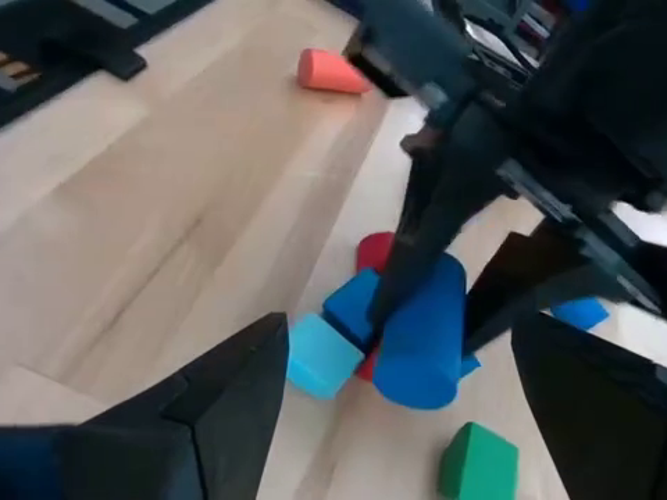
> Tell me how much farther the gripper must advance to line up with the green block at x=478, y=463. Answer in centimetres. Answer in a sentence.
The forward distance from the fingertips along the gripper's pointing direction to the green block at x=478, y=463 is 6.7 cm.
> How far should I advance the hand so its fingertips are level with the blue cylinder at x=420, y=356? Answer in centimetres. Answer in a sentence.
The axial distance from the jaws to the blue cylinder at x=420, y=356 is 3.7 cm.
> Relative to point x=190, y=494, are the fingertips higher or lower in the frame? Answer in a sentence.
In the frame, the fingertips appear higher than point x=190, y=494.
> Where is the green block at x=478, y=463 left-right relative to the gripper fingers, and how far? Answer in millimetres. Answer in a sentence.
Lining my fingers up with the green block at x=478, y=463 takes a sideways move of 49 mm to the right.
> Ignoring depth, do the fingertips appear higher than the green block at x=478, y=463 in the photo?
Yes.
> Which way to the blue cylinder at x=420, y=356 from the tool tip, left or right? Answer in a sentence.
The side of the gripper that the blue cylinder at x=420, y=356 is on is the right.
